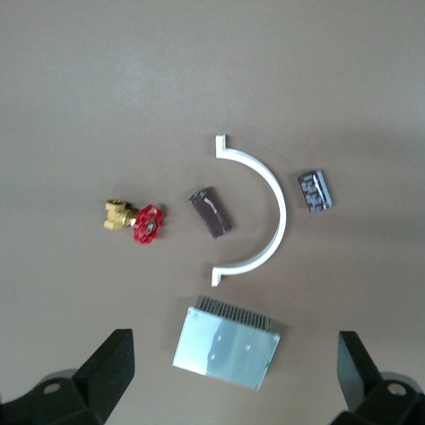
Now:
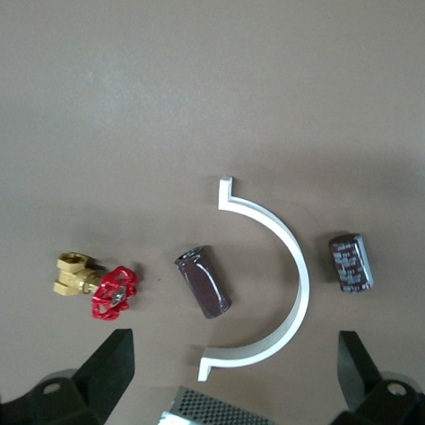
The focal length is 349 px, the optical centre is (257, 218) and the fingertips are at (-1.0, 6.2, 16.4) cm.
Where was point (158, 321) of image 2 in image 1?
[180, 246]
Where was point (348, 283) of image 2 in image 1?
[312, 205]
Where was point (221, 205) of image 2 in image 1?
[218, 155]
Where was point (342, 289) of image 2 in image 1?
[309, 210]
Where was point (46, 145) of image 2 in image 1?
[90, 122]
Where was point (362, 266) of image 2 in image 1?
[322, 191]
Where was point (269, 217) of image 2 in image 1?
[254, 162]
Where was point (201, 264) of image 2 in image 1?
[207, 200]
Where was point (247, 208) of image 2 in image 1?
[238, 156]
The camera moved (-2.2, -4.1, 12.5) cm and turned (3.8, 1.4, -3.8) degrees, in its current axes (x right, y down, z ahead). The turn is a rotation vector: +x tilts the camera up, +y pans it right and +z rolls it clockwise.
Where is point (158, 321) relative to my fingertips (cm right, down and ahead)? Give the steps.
In image 1: (180, 246)
Lens distortion: small
With the camera's turn undone = (180, 246) rotated by (-3.8, -1.4, 3.8) degrees = (168, 264)
Parallax in y = 264 - 321 = -57 px
Pixels from centre = 264 - 218 = 46 px
Depth = (focal length * move down - pixels from centre * move ahead) / parallax = (349 * (-4.1) - 46 * 12.5) / (-57) = (-1430.9 - 575) / (-57) = -2005.9 / (-57) = 35.2 cm
Right of the camera ~ -10.1 cm
Down from the camera ~ 10.5 cm
Offset = (right, down, depth) - fingertips = (-10.1, 10.5, 35.2) - (-1.0, 6.2, 16.4) = (-9.1, 4.3, 18.8) cm
Between the fingers? no
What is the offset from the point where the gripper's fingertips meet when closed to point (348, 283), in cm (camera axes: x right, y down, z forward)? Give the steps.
In image 1: (312, 205)
Lens distortion: small
With the camera's turn undone = (312, 205) rotated by (-3.8, -1.4, 3.8) degrees = (303, 232)
Parallax in y = 232 - 283 = -51 px
Pixels from centre = 232 - 218 = 14 px
Depth = (focal length * move down - pixels from centre * move ahead) / parallax = (349 * (-4.1) - 14 * 12.5) / (-51) = (-1430.9 - 175) / (-51) = -1605.9 / (-51) = 31.5 cm
Right of the camera = (x - centre x) * depth / focal length = (348 - 257) * 31.5 / 349 = 8.2 cm
Down from the camera = (y - centre y) * depth / focal length = (283 - 218) * 31.5 / 349 = 5.9 cm
Offset = (right, down, depth) - fingertips = (8.2, 5.9, 31.5) - (-1.0, 6.2, 16.4) = (9.2, -0.3, 15.1) cm
Between the fingers? no
